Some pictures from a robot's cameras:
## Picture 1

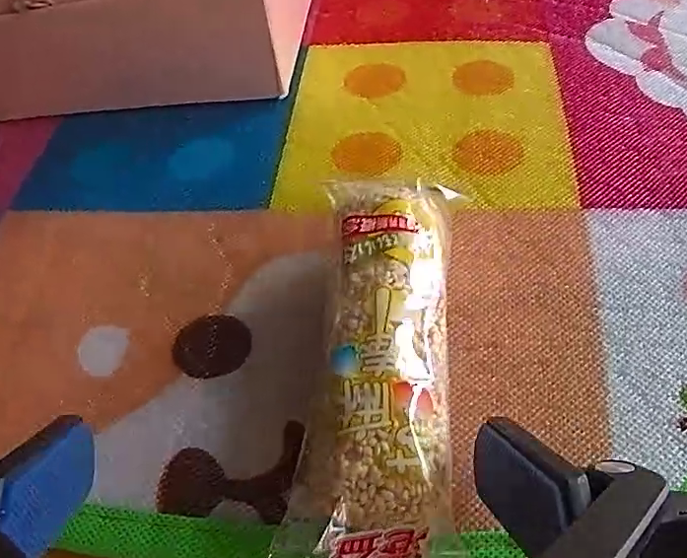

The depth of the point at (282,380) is 7.4 inches.
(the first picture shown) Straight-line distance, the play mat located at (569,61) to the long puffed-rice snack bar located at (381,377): 6.6 inches.
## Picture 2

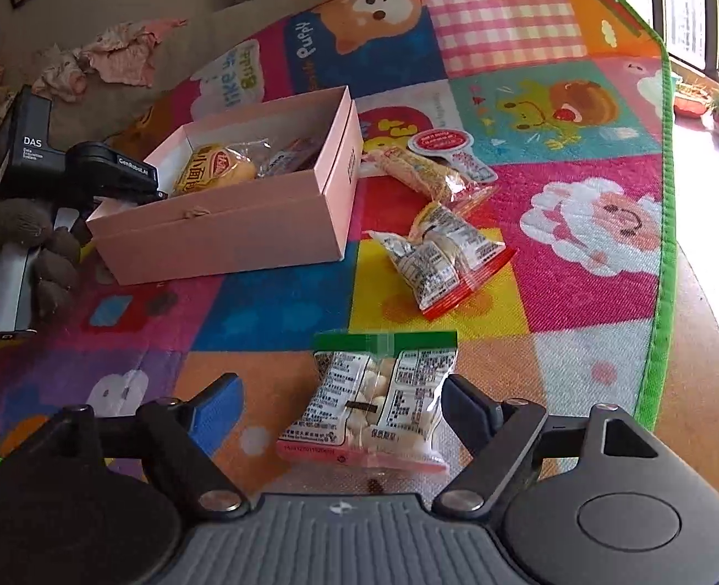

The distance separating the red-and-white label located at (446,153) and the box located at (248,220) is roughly 7.2 inches.
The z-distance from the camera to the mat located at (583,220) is 10.0 inches.
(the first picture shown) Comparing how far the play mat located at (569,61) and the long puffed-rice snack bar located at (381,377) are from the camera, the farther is the play mat.
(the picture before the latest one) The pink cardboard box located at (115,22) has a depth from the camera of 10.1 inches.
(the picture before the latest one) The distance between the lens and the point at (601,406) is 6.8 inches.
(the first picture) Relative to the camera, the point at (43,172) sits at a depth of 10.2 inches.
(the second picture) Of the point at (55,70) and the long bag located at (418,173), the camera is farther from the point at (55,70).
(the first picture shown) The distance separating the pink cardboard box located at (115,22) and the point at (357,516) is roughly 8.1 inches.
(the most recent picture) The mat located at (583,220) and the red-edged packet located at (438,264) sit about 4.9 inches from each other.
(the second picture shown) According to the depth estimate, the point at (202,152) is 11.3 inches from the camera.
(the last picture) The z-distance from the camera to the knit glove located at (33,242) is 8.2 inches.
